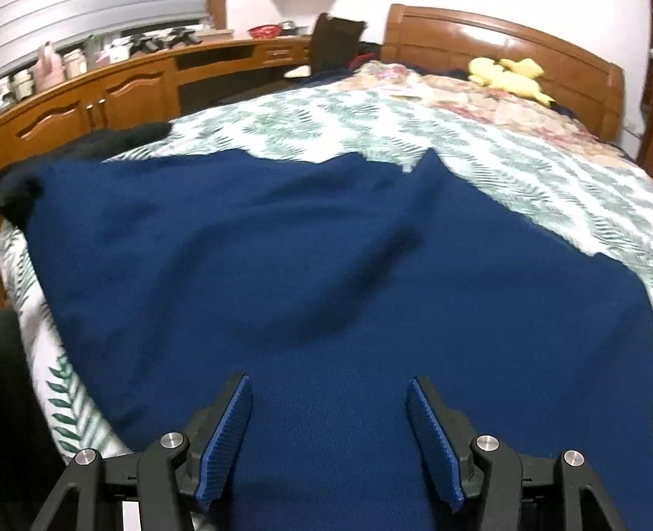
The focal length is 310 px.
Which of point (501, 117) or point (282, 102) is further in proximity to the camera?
point (501, 117)

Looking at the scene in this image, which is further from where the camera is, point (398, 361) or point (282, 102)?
point (282, 102)

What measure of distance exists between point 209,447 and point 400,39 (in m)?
2.081

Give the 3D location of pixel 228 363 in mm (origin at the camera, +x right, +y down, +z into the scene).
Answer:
(-42, 40, 123)

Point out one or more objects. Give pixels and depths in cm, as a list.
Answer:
- navy garment [337, 277]: 16.0 cm
- bed [515, 129]: 79.2 cm

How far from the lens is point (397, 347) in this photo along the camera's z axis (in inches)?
5.29

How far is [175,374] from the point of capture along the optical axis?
0.384ft

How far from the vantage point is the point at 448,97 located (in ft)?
3.789

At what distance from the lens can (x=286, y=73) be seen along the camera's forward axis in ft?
5.110

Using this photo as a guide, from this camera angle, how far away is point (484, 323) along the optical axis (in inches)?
5.67

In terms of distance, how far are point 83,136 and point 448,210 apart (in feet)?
2.503

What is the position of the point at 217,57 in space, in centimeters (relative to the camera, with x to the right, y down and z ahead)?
(-52.8, -104.3, 124.0)

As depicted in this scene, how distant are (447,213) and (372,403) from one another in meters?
0.164

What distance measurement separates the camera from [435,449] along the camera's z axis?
0.240 feet

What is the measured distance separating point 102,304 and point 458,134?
2.233 ft

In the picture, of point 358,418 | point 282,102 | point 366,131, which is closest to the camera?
point 358,418

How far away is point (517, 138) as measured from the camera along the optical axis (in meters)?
0.660

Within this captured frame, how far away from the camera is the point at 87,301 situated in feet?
0.450
